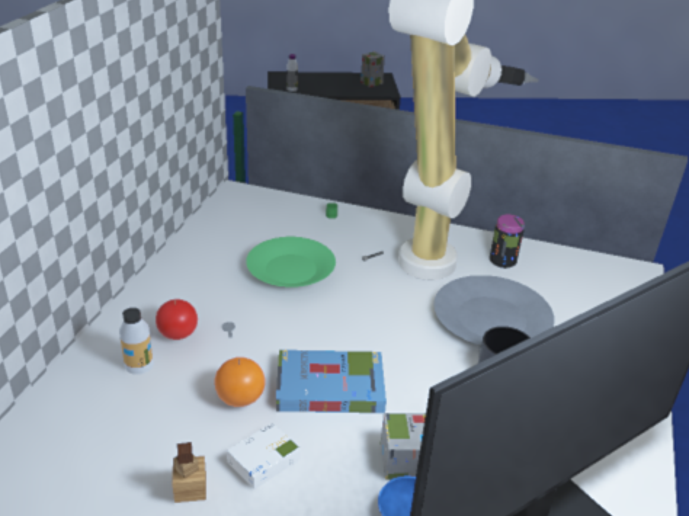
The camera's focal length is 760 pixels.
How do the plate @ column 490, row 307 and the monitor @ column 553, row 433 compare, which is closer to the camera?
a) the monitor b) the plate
a
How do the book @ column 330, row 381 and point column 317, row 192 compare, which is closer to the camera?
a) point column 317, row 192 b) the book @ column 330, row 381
b
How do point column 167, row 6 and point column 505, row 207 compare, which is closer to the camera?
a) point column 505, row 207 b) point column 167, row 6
b
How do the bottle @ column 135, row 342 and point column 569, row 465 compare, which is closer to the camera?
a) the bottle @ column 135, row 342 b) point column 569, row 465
b
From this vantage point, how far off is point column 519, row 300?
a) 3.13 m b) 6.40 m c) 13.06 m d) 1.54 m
d
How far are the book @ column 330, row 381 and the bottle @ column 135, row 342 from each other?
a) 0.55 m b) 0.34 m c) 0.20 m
b
